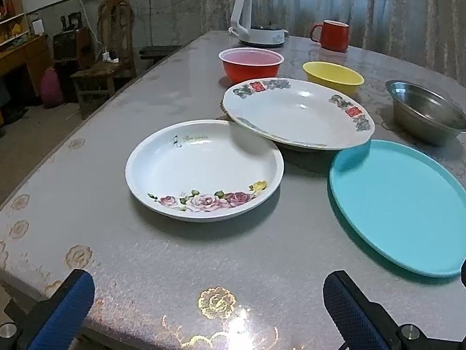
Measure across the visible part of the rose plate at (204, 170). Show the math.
True size ≈ 15.0 cm
Edges: (125, 170), (283, 170)
Size in the image = 283 − 125 = 158 px
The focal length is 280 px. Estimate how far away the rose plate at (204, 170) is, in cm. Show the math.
Distance from the camera = focal length × true size ÷ size in the image = 280 × 15.0 ÷ 158 = 26.6 cm
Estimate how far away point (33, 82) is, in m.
2.253
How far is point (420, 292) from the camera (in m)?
0.173
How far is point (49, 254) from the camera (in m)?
0.221
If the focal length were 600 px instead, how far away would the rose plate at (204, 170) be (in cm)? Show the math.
Distance from the camera = focal length × true size ÷ size in the image = 600 × 15.0 ÷ 158 = 57.0 cm
